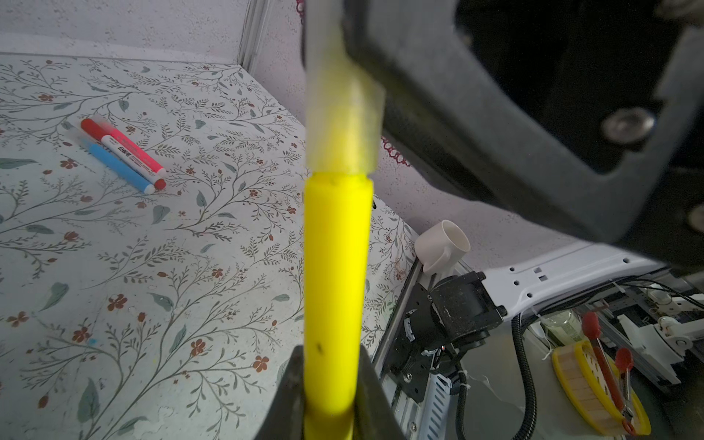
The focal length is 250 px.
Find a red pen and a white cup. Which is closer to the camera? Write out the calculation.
Red pen: at (99, 120), depth ≈ 38.5 cm
White cup: at (441, 246), depth ≈ 52.0 cm
Compare the depths: 38.5 < 52.0
Answer: red pen
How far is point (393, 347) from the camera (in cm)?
38.7
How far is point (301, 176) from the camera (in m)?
0.55
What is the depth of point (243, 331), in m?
0.31
